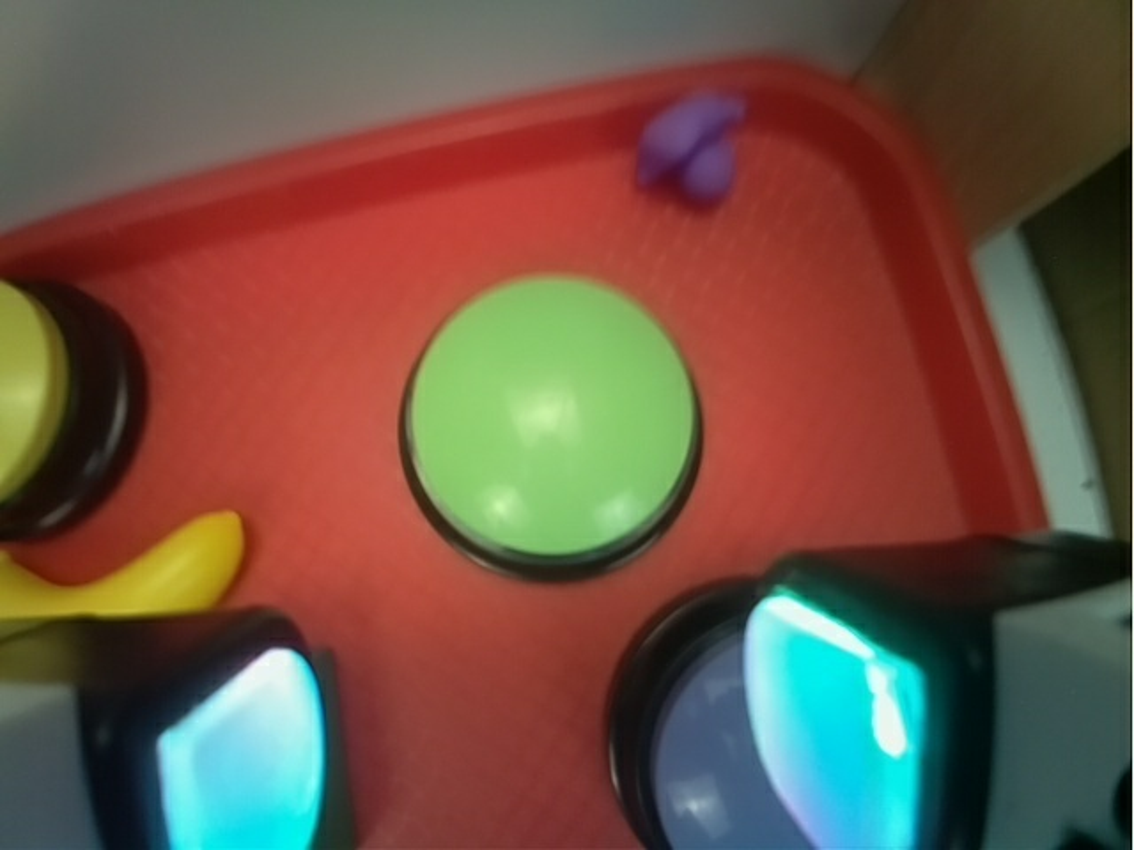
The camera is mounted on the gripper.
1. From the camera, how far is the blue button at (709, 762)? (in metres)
The blue button at (709, 762) sits about 0.134 metres away.
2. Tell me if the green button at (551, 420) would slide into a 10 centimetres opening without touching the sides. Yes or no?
yes
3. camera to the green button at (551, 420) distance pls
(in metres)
Maybe 0.142 metres.
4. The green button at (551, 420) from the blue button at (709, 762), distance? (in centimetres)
Looks like 8.9 centimetres.
